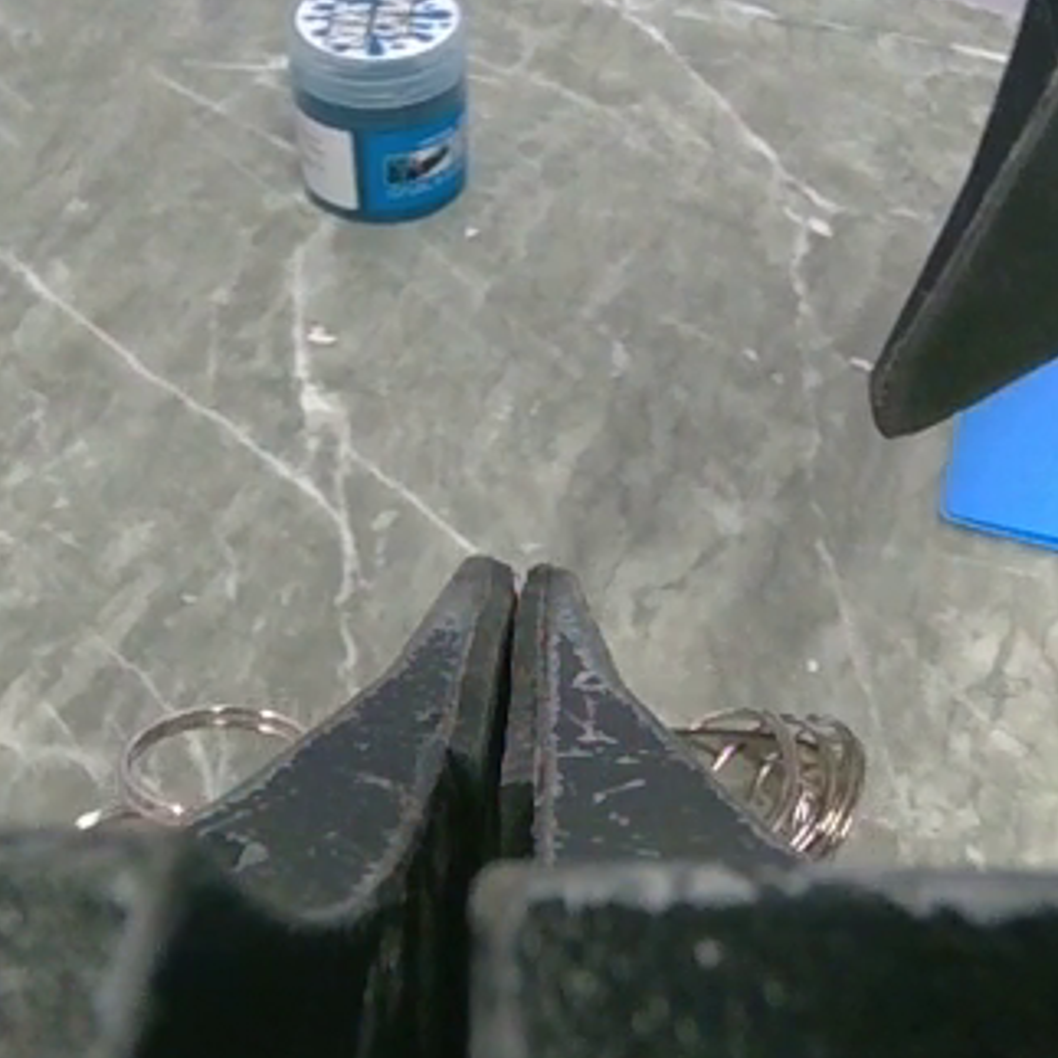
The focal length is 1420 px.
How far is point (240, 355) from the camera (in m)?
0.485
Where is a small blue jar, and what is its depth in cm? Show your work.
Pixel: (378, 37)
Opposite edges: (296, 98), (466, 98)
Apparent size = 466 - 296 = 170 px
Actual size ≈ 6.1 cm
Distance = focal length × actual size / apparent size = 1420 × 6.1 / 170 = 51.0 cm
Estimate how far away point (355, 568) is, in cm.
42.4
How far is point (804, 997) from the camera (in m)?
0.032
